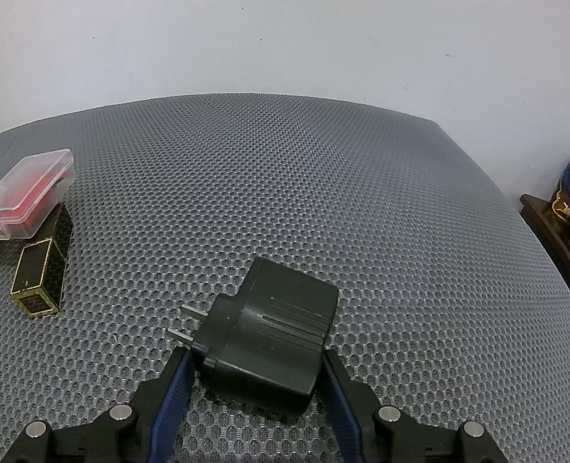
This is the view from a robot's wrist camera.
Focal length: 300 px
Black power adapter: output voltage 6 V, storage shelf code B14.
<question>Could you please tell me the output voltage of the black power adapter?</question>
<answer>6 V</answer>
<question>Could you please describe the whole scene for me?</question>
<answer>A black plug-in power adapter sits between the dark fingers of a gripper on a grey, mesh-textured surface. To the left are a small clear plastic case with something red in it and a black box with gold edges. A plain pale wall is behind, and part of a dark brown object shows at the right edge.</answer>
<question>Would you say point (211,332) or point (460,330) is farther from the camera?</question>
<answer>point (460,330)</answer>
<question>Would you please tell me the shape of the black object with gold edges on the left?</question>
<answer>A rectangular box</answer>
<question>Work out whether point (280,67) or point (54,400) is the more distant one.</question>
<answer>point (280,67)</answer>
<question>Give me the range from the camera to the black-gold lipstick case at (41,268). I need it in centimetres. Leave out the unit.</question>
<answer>12.2</answer>
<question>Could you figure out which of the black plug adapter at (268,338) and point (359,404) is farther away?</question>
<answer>black plug adapter at (268,338)</answer>
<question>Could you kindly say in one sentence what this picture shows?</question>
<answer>The picture shows a gripper's fingers around a black power adapter on a grey textured surface, with a couple of small items off to the left.</answer>
